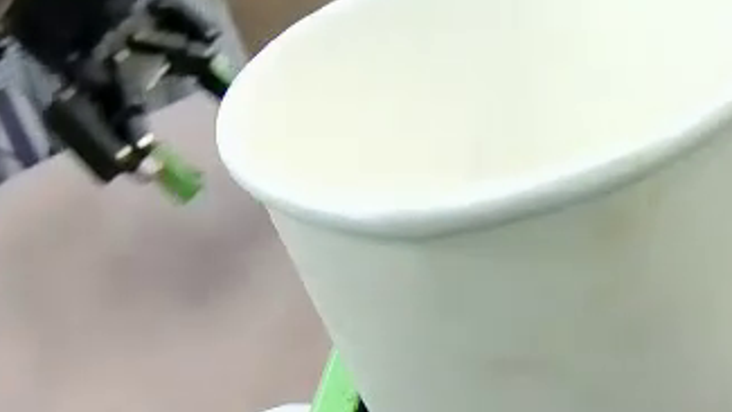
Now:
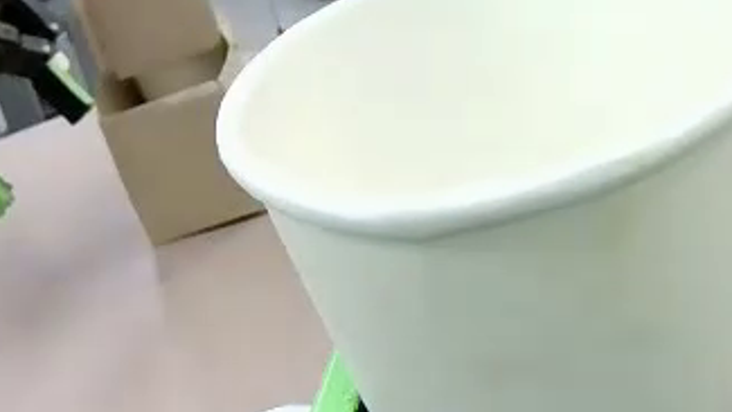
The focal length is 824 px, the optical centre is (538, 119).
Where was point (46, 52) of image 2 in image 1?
[208, 55]
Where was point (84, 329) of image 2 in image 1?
[259, 286]
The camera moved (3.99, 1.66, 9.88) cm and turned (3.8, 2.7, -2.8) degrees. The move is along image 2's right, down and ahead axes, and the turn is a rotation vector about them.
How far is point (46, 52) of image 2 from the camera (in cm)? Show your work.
Match in image 1: (208, 55)
Lens distortion: too large to triangulate
Depth ≈ 41.6 cm
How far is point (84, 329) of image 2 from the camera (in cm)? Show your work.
Match in image 1: (259, 286)
Lens distortion: too large to triangulate
Depth ≈ 41.0 cm
